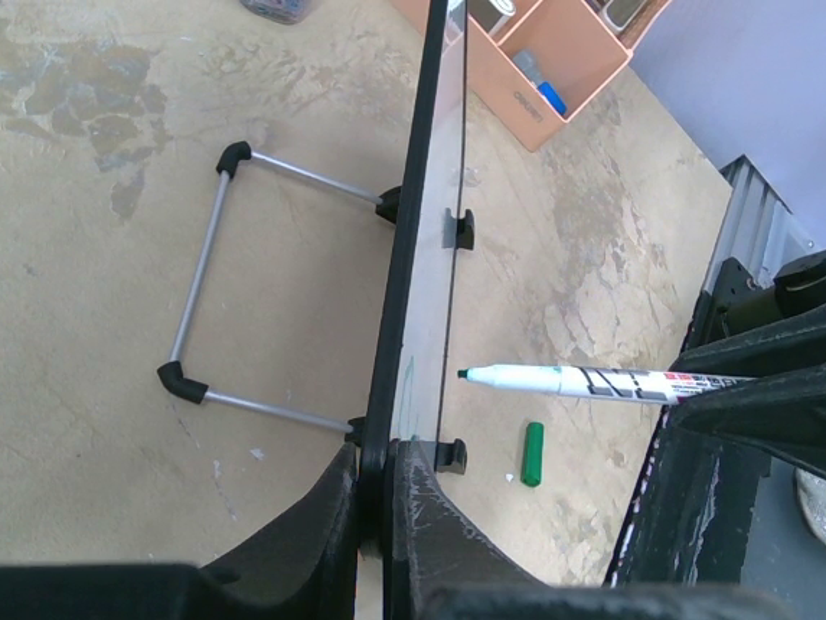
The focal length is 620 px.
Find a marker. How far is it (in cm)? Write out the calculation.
Location: (662, 388)
Endpoints: (459, 372), (709, 391)
Size in the image = sqrt((709 - 459)**2 + (391 - 372)**2) = 251 px
Real size ~ 7.7 cm
Distance from the camera = focal length * real size / size in the image = 620 * 7.7 / 251 = 19.0 cm
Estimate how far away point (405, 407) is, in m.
0.158
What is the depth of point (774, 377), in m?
0.177
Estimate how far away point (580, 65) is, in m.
0.522
